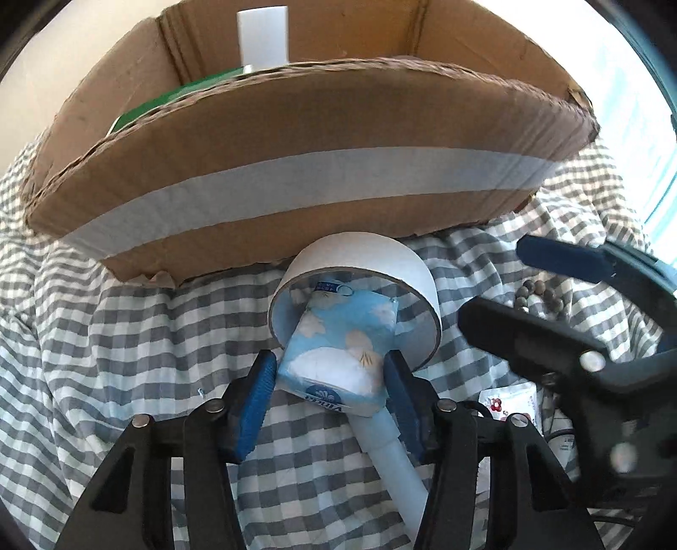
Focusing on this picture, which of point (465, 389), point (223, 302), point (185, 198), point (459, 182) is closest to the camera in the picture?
point (185, 198)

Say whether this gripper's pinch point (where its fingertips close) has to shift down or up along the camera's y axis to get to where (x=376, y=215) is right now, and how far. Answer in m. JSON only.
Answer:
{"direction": "up", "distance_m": 0.068}

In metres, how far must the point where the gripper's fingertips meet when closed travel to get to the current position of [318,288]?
0.036

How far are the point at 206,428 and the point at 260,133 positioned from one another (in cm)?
8.4

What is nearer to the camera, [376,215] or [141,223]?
[141,223]

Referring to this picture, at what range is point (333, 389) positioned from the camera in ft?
0.322

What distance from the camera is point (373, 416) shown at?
0.351 feet

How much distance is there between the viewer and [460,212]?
0.125 meters

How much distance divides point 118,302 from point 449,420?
183mm

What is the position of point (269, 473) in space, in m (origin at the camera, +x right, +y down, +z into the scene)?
(-0.028, 0.086, 0.097)

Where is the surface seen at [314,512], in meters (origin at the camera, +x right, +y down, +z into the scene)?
(-0.007, 0.101, 0.085)

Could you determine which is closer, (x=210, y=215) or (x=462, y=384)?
(x=210, y=215)

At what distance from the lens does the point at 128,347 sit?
11.5cm

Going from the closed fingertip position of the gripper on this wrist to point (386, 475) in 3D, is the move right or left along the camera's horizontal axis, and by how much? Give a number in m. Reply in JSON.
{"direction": "right", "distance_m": 0.026}

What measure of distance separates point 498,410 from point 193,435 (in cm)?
14.7

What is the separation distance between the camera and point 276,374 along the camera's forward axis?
10.7 centimetres

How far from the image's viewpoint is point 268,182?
2.92 inches

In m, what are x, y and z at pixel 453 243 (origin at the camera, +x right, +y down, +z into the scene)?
(0.086, -0.031, 0.167)

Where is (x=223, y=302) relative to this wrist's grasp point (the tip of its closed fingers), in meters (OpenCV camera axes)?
(-0.064, -0.027, 0.017)

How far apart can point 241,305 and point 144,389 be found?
0.255 feet

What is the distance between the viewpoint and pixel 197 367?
4.94 inches

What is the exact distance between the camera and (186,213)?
7.6cm

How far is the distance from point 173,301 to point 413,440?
0.152 meters

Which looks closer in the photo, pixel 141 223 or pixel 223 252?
pixel 141 223

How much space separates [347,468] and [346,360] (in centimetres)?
5.7

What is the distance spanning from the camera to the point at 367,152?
2.78 inches

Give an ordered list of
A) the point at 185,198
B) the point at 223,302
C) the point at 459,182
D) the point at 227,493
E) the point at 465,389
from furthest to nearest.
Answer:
the point at 223,302, the point at 465,389, the point at 459,182, the point at 185,198, the point at 227,493
